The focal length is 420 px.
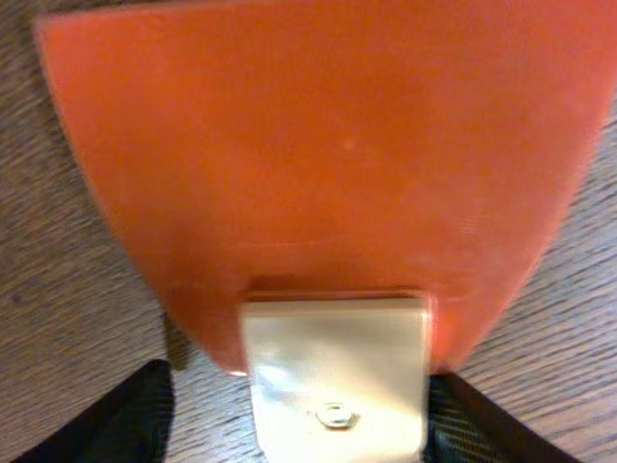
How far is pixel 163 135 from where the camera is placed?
7.3cm

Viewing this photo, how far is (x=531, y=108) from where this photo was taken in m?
0.070

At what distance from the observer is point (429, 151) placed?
0.072 metres

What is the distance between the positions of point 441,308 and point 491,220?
0.064 feet

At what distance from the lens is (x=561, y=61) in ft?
0.220

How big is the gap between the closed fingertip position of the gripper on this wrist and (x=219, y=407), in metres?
0.022

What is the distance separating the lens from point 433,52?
6.6 centimetres

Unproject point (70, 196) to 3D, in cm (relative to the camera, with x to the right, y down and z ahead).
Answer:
(-5.0, -0.7, 8.6)

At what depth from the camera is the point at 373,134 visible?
71mm

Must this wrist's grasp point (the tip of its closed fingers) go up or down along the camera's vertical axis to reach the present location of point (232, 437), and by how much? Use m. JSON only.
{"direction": "down", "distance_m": 0.019}

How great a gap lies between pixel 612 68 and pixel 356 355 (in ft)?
0.216

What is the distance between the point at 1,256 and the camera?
0.092 meters

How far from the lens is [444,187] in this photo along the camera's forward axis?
0.244 ft

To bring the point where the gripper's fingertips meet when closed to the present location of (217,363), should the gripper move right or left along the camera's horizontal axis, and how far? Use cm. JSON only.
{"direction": "left", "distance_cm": 1.7}

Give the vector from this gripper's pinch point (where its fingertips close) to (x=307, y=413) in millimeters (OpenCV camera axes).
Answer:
(4, 2, -14)

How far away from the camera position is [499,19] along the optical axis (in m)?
0.067

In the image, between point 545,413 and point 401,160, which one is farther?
point 545,413

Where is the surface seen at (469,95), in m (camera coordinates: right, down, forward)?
(0.026, -0.022, 0.068)

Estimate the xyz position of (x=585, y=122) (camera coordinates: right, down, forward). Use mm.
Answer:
(47, -18, 72)

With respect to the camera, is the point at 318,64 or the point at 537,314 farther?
the point at 537,314

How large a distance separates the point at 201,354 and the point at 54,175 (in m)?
0.051

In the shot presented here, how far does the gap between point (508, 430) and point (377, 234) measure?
0.037 m

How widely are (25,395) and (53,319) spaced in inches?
1.07

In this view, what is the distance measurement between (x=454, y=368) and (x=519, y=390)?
0.017 metres
